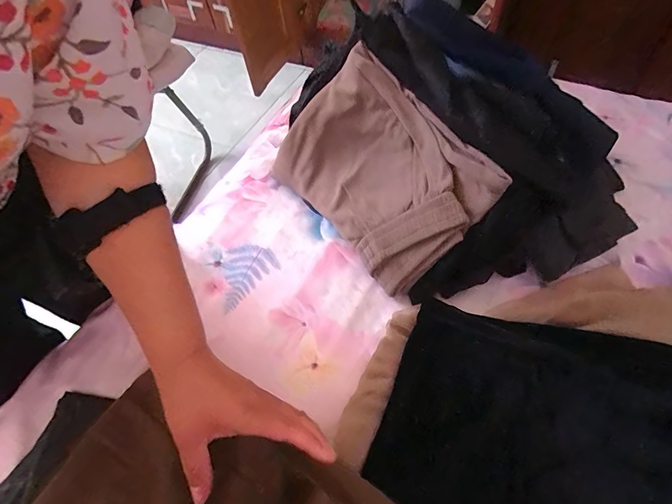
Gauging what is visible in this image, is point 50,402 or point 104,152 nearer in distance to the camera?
point 104,152

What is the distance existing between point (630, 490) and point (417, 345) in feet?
0.781

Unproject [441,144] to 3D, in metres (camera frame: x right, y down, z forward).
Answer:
(0.139, -0.141, 0.500)

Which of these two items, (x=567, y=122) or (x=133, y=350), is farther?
(x=133, y=350)

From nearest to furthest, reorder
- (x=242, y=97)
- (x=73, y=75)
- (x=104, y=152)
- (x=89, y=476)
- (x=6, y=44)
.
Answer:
1. (x=6, y=44)
2. (x=73, y=75)
3. (x=104, y=152)
4. (x=89, y=476)
5. (x=242, y=97)

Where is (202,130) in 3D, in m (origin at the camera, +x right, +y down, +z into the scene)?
(-0.493, -0.451, 1.458)

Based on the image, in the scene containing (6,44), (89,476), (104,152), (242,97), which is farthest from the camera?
(242,97)

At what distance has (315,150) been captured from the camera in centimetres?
59.5

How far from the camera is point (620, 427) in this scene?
0.379 meters

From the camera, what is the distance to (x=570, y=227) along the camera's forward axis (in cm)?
50.0

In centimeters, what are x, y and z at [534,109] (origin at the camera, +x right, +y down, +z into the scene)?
(23.9, -17.0, 45.4)

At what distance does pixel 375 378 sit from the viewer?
0.444 metres

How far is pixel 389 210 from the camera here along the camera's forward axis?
20.99 inches

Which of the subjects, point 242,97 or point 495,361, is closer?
point 495,361

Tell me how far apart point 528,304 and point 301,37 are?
153.3 centimetres

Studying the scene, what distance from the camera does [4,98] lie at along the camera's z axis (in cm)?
21.3

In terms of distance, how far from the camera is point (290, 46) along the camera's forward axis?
5.244ft

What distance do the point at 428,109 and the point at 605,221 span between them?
0.295 meters

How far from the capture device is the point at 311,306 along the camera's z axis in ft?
1.755

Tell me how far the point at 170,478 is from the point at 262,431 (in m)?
0.145

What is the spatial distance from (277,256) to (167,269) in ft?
0.841

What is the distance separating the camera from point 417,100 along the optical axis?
20.23 inches

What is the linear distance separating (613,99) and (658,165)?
19.8 centimetres
